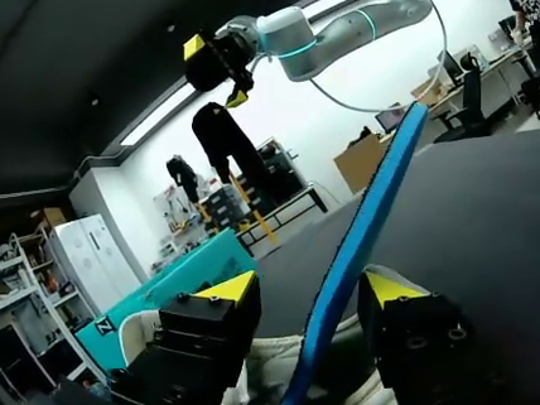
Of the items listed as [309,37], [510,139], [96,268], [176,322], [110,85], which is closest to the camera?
[176,322]

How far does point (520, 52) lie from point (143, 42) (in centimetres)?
494.4

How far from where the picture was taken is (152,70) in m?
2.91

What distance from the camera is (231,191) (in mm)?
2917

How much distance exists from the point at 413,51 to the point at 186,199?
3603mm

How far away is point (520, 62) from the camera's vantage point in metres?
1.47

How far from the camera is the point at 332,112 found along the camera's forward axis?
297.3cm

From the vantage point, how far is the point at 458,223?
0.969ft

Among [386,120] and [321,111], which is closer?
[386,120]

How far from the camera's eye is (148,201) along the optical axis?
3638 mm

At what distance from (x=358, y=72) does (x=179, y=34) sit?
234.3cm

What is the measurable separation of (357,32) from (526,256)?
0.58 meters

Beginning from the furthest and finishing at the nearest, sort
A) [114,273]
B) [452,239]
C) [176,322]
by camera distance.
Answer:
[114,273] > [452,239] > [176,322]

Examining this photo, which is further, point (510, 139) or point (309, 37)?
point (309, 37)

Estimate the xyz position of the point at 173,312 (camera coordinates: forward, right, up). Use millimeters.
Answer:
(81, -34, -37)

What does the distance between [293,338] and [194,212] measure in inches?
137.09

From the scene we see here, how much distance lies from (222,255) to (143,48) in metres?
3.38

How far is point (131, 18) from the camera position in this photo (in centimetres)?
214.9

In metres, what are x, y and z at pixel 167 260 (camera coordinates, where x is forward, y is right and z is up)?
(3.329, -1.383, -0.788)

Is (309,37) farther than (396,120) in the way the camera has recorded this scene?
No

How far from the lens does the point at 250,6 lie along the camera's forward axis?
8.581ft

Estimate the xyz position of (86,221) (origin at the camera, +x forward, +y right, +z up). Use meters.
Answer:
(2.715, -2.275, -0.297)

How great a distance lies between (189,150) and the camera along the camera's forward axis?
3402 mm
